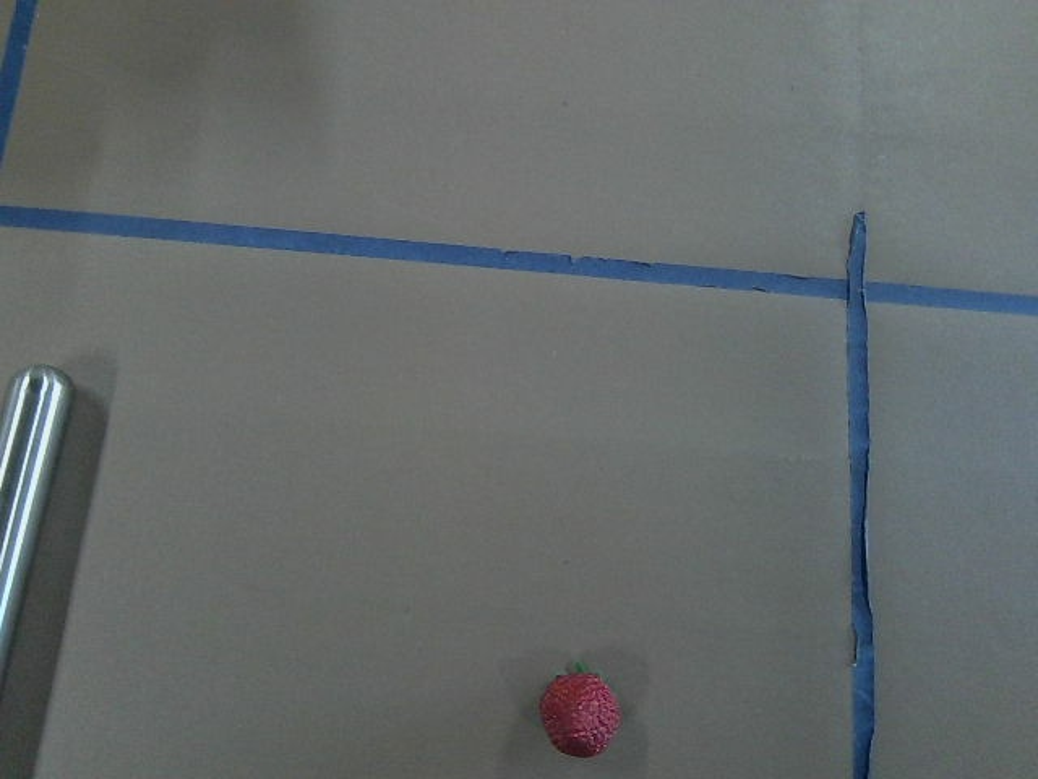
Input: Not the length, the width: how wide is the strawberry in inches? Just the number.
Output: 1.2
